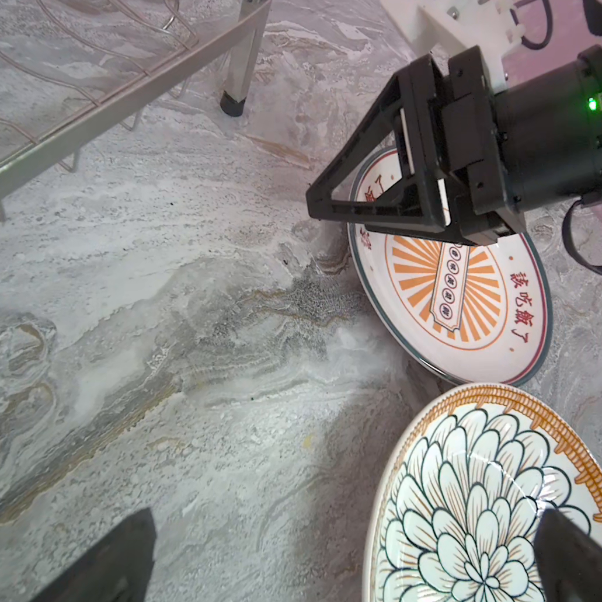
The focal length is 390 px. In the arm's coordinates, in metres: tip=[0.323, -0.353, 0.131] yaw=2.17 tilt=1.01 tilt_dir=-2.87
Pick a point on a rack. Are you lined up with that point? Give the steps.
Rack: pixel (54, 54)
Spot straight below the gripper: (227, 527)
Offset right in the picture ≈ -0.133 m
Offset up in the picture ≈ 0.238 m
Picture right, in the arm's axes = (cos(yaw), sin(yaw)) = (cos(2.17), sin(2.17)) = (-0.564, 0.826)
Picture up, in the arm's axes = (-sin(yaw), cos(yaw)) = (-0.826, -0.564)
Move = offset right × picture right + offset up × picture up = -0.133 × (-0.564, 0.826) + 0.238 × (-0.826, -0.564) = (-0.122, -0.244) m
New position = tip + move = (0.323, -0.353) + (-0.122, -0.244) = (0.201, -0.597) m
Length of the move = √((-0.122)² + (-0.244)²) = 0.273 m
Lined up (within 0.02 m)? 0.273 ≥ 0.02, so no
